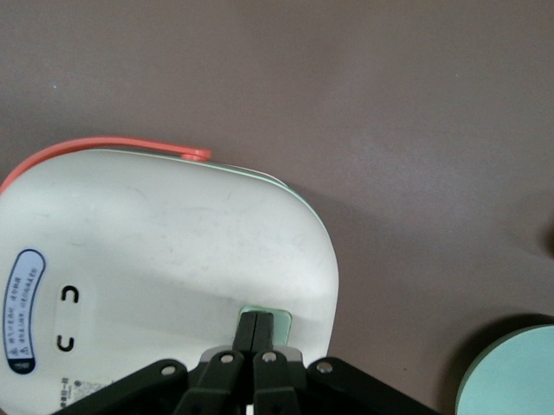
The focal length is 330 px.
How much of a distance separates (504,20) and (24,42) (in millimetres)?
460

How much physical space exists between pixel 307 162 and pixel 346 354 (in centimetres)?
21.4

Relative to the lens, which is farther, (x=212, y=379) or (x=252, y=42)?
(x=252, y=42)

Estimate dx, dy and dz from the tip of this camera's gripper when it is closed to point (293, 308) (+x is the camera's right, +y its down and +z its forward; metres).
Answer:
(0.016, -0.004, 0.009)

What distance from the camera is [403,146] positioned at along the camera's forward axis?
0.34 meters

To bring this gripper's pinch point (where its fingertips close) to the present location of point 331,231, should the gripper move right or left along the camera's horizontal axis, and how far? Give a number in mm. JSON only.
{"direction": "right", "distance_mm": 62}

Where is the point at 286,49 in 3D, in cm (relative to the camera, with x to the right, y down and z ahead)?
(0.5, -15.3, 32.0)

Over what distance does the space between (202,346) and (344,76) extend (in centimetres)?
27.4

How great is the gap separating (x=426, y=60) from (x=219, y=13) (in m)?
0.20

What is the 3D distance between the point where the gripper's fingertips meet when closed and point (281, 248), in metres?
0.04

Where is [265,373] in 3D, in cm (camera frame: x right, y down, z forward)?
(-0.5, 5.0, 10.0)

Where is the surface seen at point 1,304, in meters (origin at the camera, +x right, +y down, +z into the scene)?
(-0.132, 0.046, 0.156)

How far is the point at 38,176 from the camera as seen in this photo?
15.8cm

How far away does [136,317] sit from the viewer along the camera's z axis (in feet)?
0.52

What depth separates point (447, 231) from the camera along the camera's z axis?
1.146 feet

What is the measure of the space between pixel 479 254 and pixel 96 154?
366mm

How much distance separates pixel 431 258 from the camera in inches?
13.89

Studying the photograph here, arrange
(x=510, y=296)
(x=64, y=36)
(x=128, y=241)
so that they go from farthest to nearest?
(x=510, y=296)
(x=64, y=36)
(x=128, y=241)

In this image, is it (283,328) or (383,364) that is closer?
(283,328)

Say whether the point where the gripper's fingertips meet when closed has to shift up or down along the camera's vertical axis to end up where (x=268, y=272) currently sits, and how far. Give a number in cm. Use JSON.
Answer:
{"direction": "up", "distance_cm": 2.2}

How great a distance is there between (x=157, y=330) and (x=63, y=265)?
0.05 meters

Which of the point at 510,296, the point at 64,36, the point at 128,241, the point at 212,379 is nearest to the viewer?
the point at 212,379

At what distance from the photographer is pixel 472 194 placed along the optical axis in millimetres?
344

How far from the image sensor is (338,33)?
0.32 meters

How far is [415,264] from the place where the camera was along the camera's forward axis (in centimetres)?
35.3

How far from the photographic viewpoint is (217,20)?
0.31 meters

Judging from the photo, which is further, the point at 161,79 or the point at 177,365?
the point at 161,79
